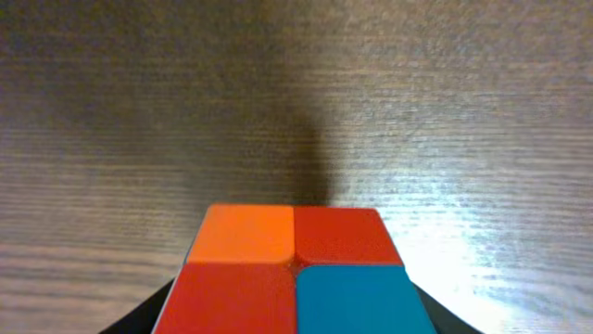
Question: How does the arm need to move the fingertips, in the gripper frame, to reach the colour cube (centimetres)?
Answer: right: 0, up: 2, back: 2

